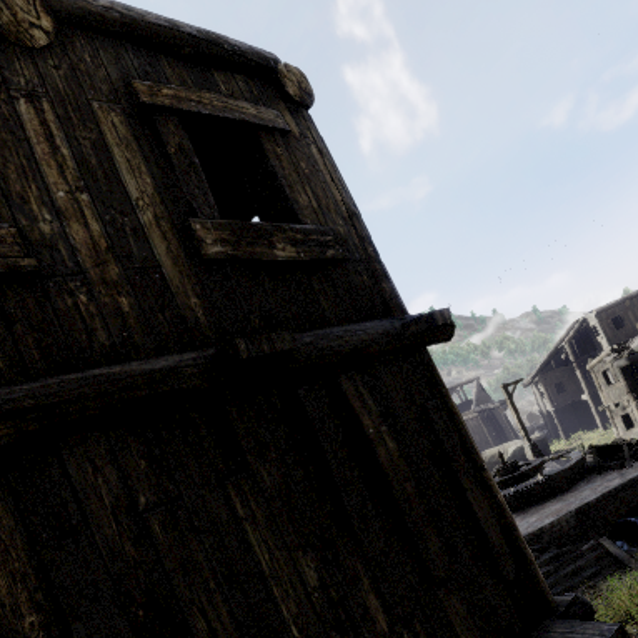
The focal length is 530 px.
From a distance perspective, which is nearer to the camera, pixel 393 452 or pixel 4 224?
pixel 4 224

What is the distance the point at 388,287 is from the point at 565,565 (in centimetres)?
1365

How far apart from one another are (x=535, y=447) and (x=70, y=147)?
28.9 metres

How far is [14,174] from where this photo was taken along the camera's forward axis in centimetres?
334

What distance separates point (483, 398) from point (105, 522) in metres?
53.1

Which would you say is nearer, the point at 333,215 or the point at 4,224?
the point at 4,224

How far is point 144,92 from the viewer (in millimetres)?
4084

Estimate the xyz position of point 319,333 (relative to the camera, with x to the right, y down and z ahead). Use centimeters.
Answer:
(1, 14, 395)

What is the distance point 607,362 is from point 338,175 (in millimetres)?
28916

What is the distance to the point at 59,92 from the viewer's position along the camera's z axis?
12.4ft

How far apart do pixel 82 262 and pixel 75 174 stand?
25.0 inches

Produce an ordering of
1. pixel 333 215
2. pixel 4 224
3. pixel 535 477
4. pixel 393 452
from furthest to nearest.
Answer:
pixel 535 477 > pixel 333 215 > pixel 393 452 > pixel 4 224

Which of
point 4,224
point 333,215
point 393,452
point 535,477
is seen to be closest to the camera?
point 4,224

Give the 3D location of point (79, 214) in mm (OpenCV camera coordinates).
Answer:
(-1423, -592, 3435)

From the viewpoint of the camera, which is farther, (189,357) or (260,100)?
(260,100)

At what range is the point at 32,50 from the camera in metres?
3.84

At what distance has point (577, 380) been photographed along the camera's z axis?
139 ft

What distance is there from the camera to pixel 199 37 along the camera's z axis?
4.83m

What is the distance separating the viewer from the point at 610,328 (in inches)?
1507

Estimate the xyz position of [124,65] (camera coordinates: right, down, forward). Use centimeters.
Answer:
(-138, -176, 427)

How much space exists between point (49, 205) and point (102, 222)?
11.4 inches

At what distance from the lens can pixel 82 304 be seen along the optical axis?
315 centimetres

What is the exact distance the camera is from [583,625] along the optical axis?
3653 mm
